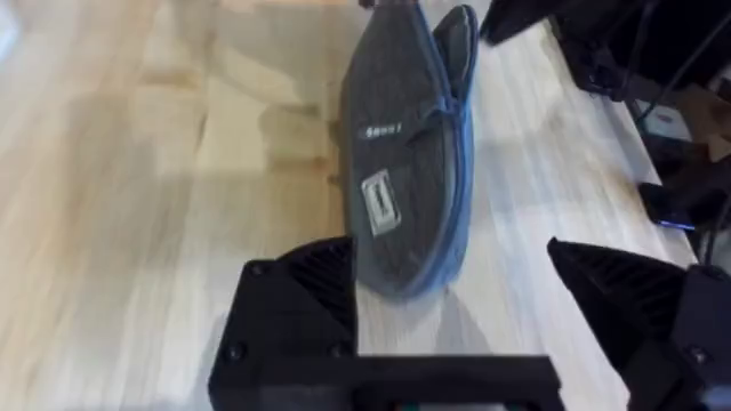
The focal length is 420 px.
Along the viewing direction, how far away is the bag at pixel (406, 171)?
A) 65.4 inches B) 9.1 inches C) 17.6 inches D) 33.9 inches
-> B) 9.1 inches
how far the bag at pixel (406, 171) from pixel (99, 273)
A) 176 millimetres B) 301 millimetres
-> A) 176 millimetres
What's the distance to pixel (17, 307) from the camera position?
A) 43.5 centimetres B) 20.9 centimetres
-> B) 20.9 centimetres
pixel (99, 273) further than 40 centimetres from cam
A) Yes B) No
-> B) No
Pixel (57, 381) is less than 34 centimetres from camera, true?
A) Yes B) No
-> A) Yes
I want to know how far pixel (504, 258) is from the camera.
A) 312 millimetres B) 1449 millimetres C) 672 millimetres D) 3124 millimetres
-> A) 312 millimetres
